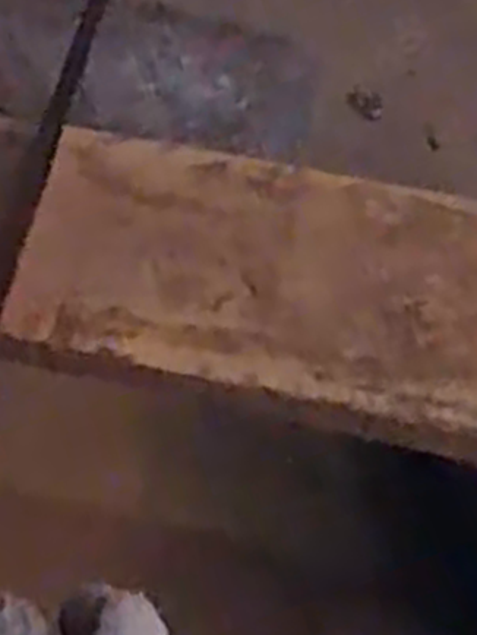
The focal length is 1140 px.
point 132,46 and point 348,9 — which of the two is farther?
point 348,9

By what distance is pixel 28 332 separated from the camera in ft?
1.769

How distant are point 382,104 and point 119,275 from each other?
25.25 inches

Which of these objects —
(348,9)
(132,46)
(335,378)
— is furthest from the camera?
(348,9)

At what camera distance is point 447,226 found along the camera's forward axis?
1.881ft

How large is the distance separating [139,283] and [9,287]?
2.46 inches

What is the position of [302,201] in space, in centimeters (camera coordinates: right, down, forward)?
(3.2, -5.9, 58.2)

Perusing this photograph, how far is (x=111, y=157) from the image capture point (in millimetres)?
590

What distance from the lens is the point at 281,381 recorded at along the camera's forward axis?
538mm

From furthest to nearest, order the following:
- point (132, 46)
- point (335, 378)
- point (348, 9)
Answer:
point (348, 9) > point (132, 46) > point (335, 378)

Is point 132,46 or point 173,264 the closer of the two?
point 173,264

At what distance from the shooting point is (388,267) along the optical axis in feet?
1.847

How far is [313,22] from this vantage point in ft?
3.872

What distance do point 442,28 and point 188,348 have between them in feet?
2.455

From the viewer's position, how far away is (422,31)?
46.06 inches

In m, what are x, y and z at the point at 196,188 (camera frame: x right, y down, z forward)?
(-0.021, -0.066, 0.582)

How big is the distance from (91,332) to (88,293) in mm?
20

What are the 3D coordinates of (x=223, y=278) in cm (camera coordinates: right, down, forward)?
(-0.8, -1.9, 55.8)

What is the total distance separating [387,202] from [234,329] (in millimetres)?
106

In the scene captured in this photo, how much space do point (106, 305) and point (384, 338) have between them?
5.21 inches

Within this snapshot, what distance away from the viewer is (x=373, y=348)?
0.543m

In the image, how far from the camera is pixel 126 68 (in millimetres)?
1059
